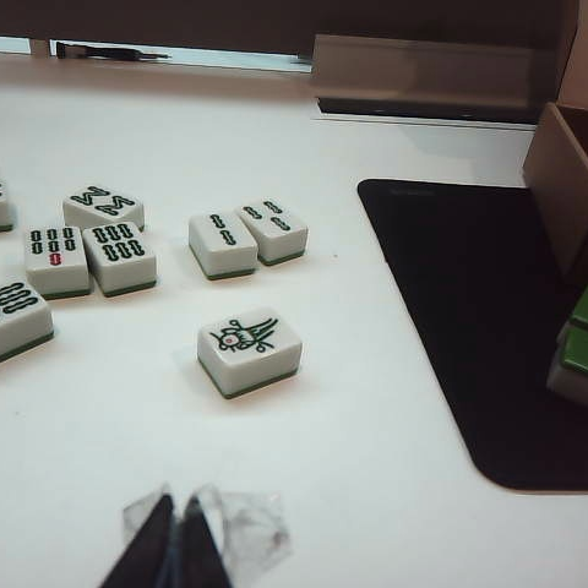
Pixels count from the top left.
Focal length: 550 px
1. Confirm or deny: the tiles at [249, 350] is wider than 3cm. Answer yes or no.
Yes.
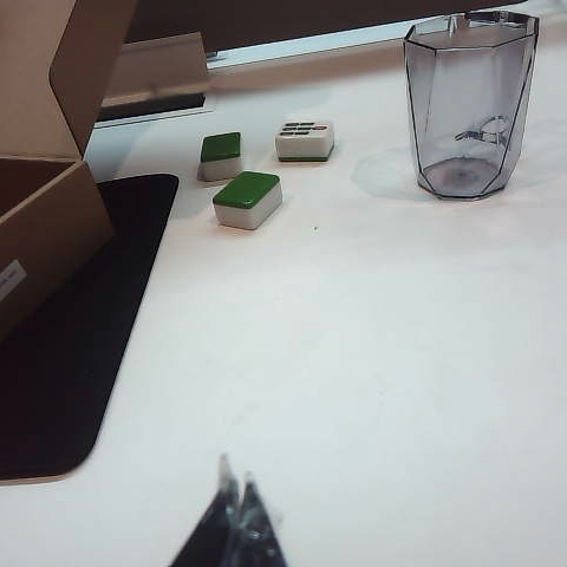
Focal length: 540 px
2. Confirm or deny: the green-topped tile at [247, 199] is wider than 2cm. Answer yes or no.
Yes.
